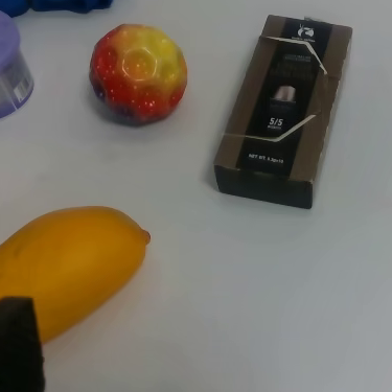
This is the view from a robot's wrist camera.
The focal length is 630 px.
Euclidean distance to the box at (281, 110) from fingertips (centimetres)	34.3
